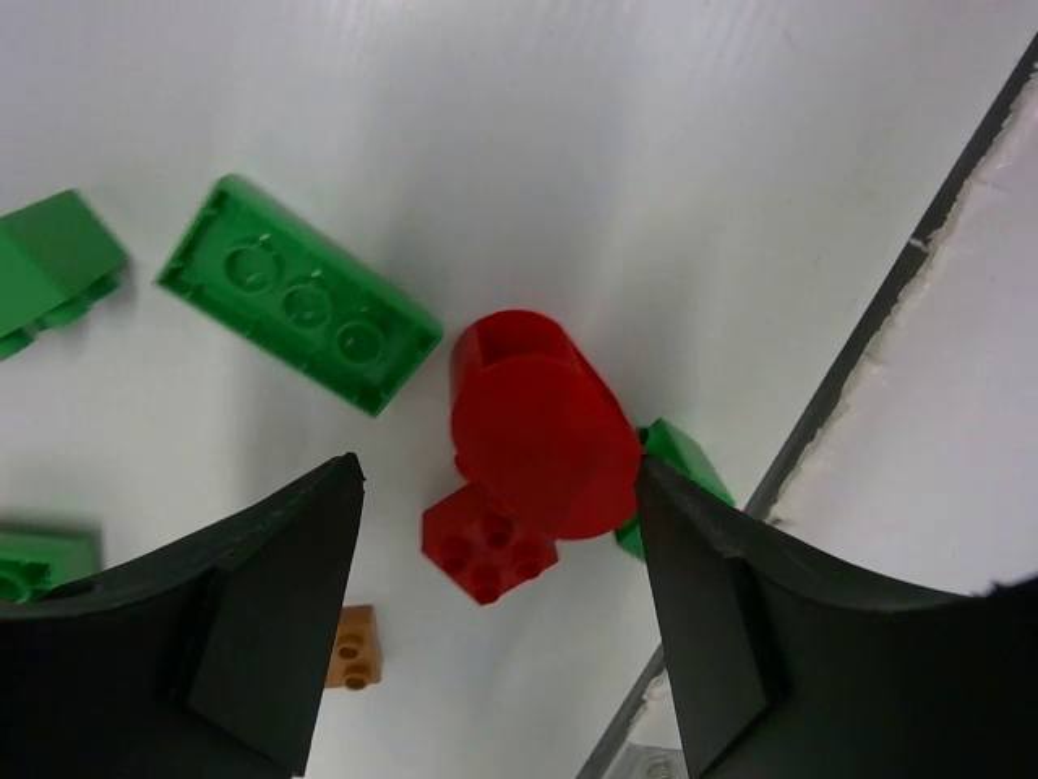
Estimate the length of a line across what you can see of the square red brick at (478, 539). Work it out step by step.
Real size ≈ 3.6 cm
Endpoints: (439, 503), (524, 581)
Size in pixels = √((524 - 439)² + (581 - 503)²) = 115 px
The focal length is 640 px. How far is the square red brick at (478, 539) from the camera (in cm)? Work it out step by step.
Depth = focal length × real size / size in pixels = 640 × 3.6 / 115 = 20.0 cm
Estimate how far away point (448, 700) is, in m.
0.256
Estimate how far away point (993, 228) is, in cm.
17.9
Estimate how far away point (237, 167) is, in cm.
15.3
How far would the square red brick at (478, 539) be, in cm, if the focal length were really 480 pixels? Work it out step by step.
Depth = focal length × real size / size in pixels = 480 × 3.6 / 115 = 15.0 cm
